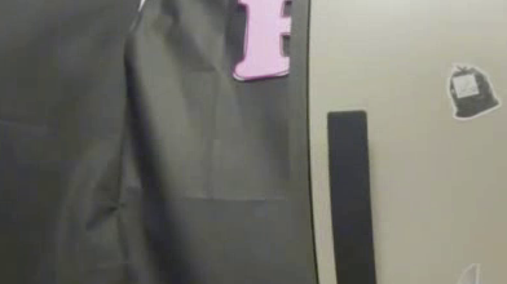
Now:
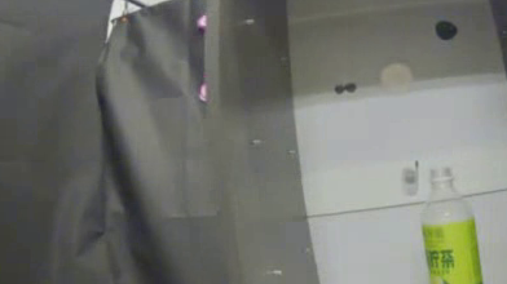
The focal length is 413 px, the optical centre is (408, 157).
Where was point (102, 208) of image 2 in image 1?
[118, 182]
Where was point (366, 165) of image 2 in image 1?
hidden
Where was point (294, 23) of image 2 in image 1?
hidden
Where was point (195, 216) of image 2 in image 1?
[219, 198]
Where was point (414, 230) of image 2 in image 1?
hidden
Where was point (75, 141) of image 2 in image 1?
[97, 110]
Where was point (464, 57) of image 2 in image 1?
out of view
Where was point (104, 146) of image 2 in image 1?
[126, 118]
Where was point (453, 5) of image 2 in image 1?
out of view
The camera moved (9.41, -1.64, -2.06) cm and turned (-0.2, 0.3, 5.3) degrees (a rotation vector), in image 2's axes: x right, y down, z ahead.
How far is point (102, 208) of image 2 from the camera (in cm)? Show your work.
Same point in image 1: (118, 182)
Lens distortion: too large to triangulate
Estimated depth ≈ 96.6 cm
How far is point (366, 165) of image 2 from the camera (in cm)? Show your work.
Same point in image 1: hidden, so can't triangulate
Estimated depth ≈ 70.8 cm
